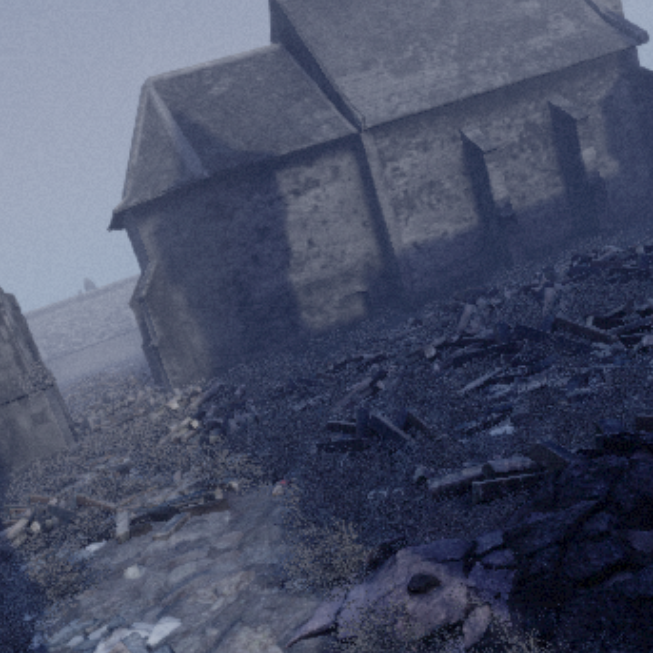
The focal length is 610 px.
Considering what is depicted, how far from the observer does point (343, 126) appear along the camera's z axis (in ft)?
79.6

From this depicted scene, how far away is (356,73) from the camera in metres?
25.6

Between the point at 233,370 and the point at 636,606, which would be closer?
the point at 636,606

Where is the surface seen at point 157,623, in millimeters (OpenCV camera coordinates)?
(-1790, 3139, 5860)

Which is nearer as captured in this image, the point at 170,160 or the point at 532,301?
the point at 532,301

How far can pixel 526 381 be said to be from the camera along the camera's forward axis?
10.3 metres

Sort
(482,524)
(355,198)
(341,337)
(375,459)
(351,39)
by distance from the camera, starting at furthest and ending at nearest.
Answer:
(351,39), (355,198), (341,337), (375,459), (482,524)

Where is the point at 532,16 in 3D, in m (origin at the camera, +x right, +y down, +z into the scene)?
(8.22, -12.52, 29.24)

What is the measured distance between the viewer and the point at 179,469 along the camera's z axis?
11.3 metres

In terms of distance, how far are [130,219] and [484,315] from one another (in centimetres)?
1464

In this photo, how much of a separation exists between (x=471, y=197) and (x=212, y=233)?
10.4m

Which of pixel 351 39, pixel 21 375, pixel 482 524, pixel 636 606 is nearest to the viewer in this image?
pixel 636 606

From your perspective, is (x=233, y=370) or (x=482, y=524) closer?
(x=482, y=524)

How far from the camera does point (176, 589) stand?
6682 millimetres

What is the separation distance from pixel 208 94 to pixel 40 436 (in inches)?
590

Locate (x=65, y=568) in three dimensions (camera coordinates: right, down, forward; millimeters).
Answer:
(-3464, 3198, 7314)

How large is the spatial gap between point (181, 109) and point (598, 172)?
54.4 ft

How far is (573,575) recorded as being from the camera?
4.03 metres

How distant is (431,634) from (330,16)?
1060 inches

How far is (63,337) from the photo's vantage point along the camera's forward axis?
225 ft

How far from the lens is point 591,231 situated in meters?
27.5

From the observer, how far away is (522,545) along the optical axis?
463 cm

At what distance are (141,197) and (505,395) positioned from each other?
55.1 feet
